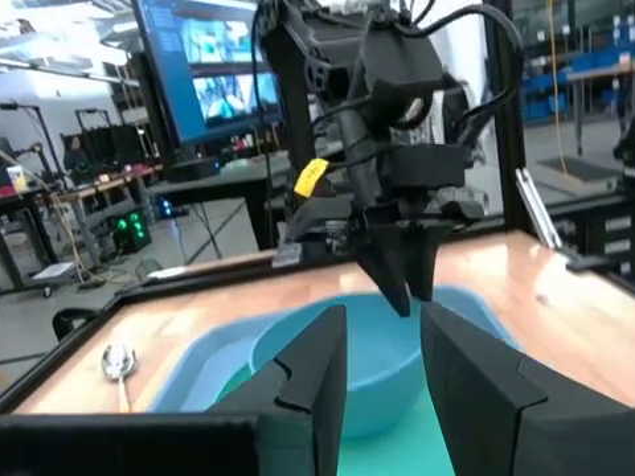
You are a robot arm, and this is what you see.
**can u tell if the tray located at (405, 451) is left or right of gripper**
I'd say right.

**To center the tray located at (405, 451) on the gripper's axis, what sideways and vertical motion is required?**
Move 0.039 m right and 0.204 m down.

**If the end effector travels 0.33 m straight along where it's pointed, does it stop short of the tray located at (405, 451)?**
No.

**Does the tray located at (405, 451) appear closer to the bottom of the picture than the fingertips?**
Yes.

